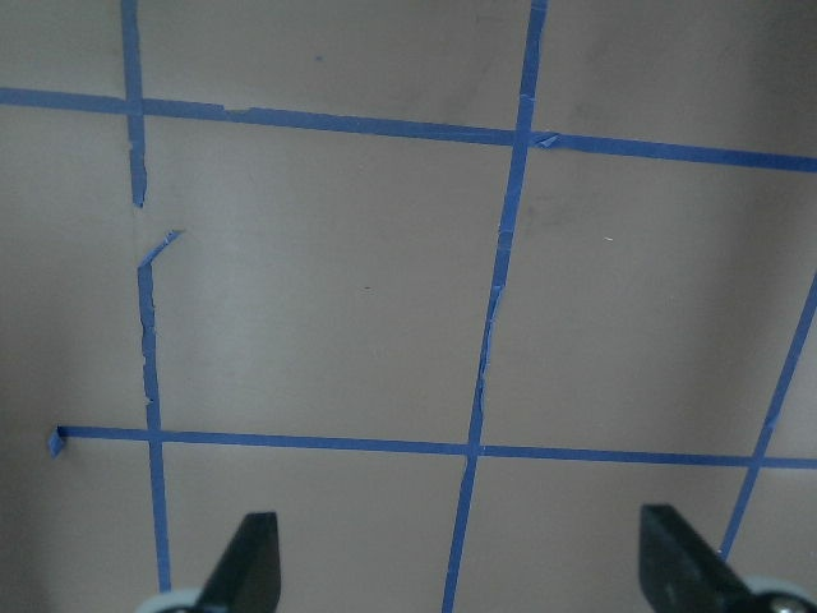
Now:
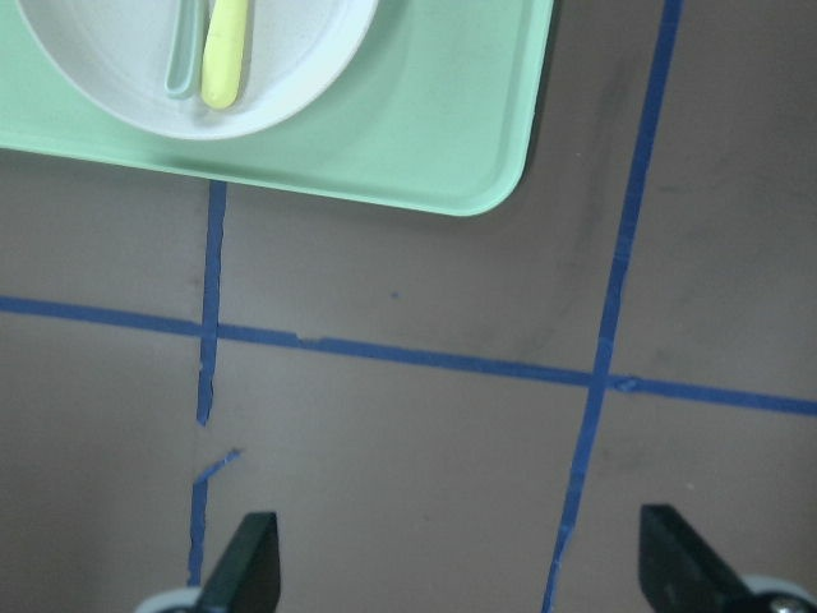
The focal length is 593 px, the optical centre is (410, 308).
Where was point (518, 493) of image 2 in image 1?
[452, 258]
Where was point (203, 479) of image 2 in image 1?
[147, 262]
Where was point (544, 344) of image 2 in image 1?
[468, 103]
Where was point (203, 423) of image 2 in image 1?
[140, 205]
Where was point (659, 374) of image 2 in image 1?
[577, 129]
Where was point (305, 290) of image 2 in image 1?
[228, 57]
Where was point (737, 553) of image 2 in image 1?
[651, 302]
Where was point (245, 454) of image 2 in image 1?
[186, 234]
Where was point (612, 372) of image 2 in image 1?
[534, 129]
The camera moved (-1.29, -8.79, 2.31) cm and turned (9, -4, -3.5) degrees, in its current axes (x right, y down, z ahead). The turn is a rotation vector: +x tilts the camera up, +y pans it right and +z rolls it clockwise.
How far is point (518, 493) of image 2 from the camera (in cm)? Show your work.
In image 1: (452, 258)
Lens distortion: small
Without the rotation = (452, 258) rotated by (-9, 4, 3.5) degrees = (494, 355)
Disparity in y = 355 - 493 = -138 px
Pixels from centre = 355 - 308 = 47 px
Depth = (focal length × move down - pixels from centre × move ahead) / disparity = (593 × (-8.79) - 47 × 2.31) / (-138) = (-5212.47 - 108.57) / (-138) = -5321.04 / (-138) = 38.6 cm
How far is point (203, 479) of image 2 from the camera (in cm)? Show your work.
In image 1: (147, 262)
Lens distortion: small
Without the rotation = (147, 262) rotated by (-9, 4, 3.5) degrees = (196, 341)
Disparity in y = 341 - 479 = -138 px
Pixels from centre = 341 - 308 = 33 px
Depth = (focal length × move down - pixels from centre × move ahead) / disparity = (593 × (-8.79) - 33 × 2.31) / (-138) = (-5212.47 - 76.23) / (-138) = -5288.7 / (-138) = 38.3 cm
